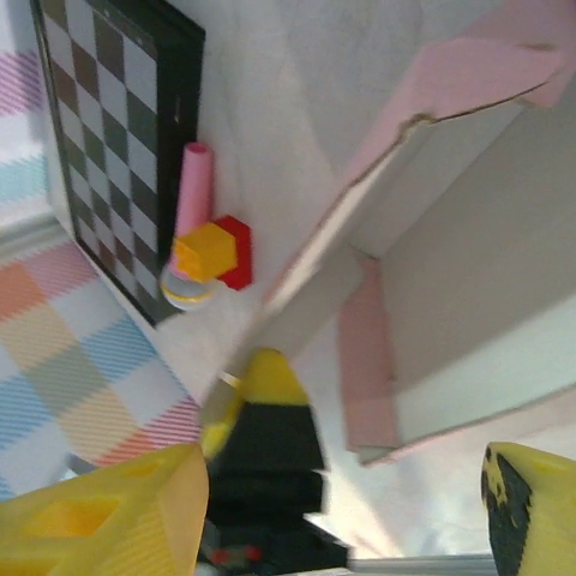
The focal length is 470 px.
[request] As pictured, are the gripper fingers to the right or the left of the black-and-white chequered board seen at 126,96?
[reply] Right
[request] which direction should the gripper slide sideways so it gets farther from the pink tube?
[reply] Right
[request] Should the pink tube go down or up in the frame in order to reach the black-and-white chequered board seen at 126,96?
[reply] Up
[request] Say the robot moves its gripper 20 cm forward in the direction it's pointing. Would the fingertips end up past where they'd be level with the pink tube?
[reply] No
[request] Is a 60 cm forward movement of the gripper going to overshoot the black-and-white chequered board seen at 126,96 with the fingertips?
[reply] Yes
